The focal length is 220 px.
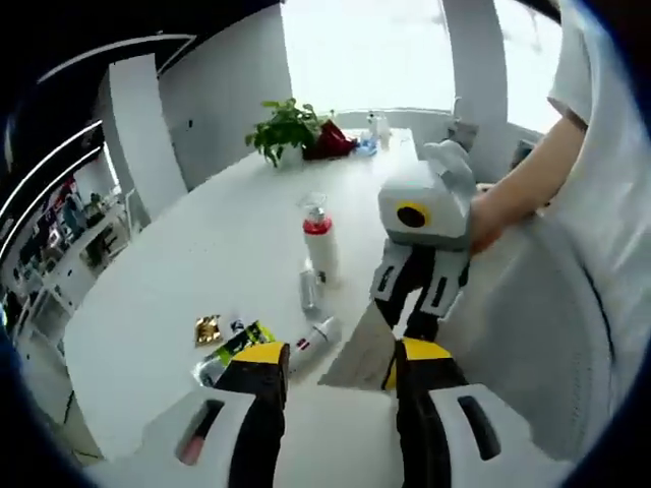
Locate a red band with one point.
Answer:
(316, 226)

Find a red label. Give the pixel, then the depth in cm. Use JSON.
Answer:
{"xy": [304, 345], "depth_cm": 26.7}

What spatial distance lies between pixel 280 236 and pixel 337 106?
2.18 metres

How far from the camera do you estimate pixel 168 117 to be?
2.36 m

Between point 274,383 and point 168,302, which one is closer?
point 274,383

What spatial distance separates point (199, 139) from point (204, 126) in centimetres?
24.5

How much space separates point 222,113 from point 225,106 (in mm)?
117

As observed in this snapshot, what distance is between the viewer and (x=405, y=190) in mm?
147

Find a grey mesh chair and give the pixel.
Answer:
(548, 336)

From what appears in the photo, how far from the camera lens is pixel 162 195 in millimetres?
2138

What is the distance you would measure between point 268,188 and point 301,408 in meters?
0.76

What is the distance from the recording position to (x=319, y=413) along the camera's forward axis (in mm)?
214

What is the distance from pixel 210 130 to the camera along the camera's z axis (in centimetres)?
247.1

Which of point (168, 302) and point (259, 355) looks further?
point (168, 302)

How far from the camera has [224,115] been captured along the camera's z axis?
2307mm

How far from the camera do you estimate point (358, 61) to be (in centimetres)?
166.7

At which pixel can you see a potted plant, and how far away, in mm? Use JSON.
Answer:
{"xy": [284, 127], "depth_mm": 854}

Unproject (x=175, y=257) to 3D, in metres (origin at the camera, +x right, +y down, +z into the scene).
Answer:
(-0.471, 0.042, 0.535)

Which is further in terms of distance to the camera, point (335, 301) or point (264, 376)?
point (335, 301)

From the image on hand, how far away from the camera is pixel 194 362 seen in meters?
0.28

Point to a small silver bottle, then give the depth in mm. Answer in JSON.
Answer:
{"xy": [310, 291], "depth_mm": 345}

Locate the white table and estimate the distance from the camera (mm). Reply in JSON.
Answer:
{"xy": [202, 235], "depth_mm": 607}

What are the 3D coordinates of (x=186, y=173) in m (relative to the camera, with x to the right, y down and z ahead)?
(-2.468, -1.218, 2.980)
